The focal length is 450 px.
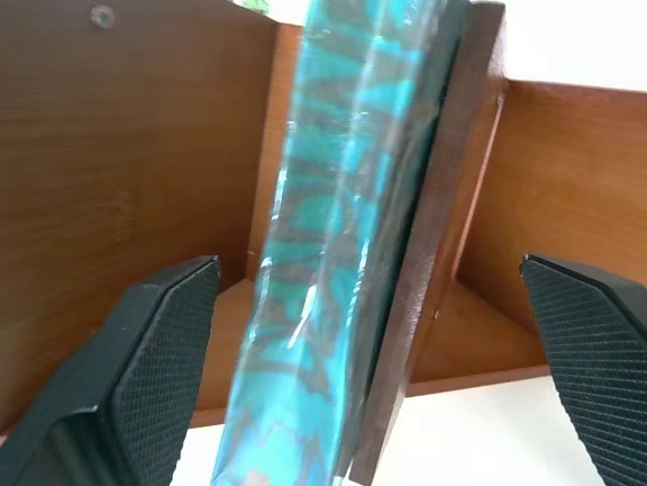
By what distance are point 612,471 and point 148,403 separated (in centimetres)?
7.6

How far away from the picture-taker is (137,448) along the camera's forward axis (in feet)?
0.209

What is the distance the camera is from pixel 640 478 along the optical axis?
2.61 inches

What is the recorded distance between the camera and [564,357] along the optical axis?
87 millimetres

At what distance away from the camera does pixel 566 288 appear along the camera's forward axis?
3.37 inches

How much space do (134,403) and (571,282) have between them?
79 millimetres

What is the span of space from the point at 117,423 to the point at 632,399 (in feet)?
0.248

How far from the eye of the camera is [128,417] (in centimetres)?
6.1

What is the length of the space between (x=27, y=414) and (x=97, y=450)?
1.0 centimetres

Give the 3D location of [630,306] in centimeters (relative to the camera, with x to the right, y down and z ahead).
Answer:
(5.0, 1.0, 7.1)

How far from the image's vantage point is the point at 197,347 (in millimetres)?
92

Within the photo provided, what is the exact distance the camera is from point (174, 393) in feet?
0.254

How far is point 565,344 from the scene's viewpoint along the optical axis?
8.6 cm

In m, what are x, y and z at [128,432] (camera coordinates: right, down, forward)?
(-0.027, 0.026, 0.061)

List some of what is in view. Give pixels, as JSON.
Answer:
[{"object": "wooden bookshelf", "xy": [106, 156]}, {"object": "book", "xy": [331, 268]}]
